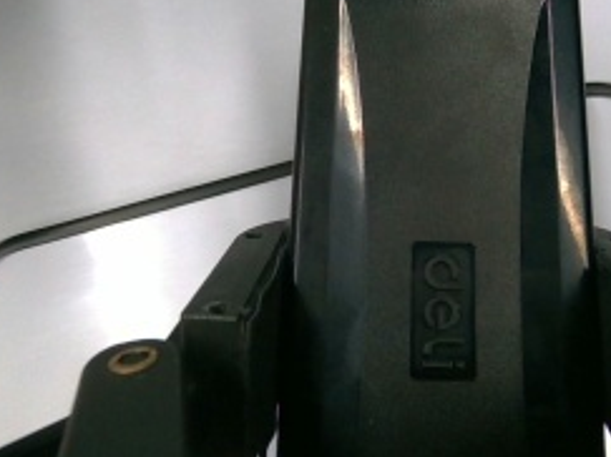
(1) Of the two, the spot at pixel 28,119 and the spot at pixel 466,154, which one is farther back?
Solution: the spot at pixel 28,119
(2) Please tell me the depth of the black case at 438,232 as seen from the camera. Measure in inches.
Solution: 3.1 in
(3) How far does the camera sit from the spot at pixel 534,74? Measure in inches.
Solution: 3.2 in
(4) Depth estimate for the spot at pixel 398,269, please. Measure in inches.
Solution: 3.0 in
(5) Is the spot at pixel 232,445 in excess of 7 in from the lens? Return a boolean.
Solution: false
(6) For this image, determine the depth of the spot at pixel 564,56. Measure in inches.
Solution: 3.2 in
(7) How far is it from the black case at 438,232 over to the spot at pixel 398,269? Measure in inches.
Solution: 0.3 in
